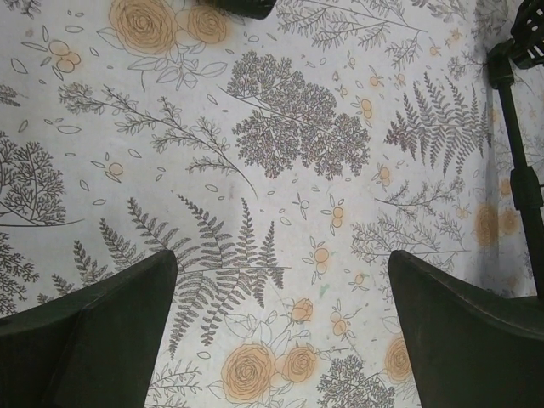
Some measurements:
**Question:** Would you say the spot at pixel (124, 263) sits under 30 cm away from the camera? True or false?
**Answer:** True.

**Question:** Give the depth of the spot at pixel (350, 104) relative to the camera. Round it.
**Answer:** 30 cm.

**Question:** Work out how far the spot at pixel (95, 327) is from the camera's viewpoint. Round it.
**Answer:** 9 cm.

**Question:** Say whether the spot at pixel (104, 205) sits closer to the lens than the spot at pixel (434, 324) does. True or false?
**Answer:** False.

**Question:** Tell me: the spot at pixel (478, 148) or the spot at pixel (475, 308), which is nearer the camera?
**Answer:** The spot at pixel (475, 308).

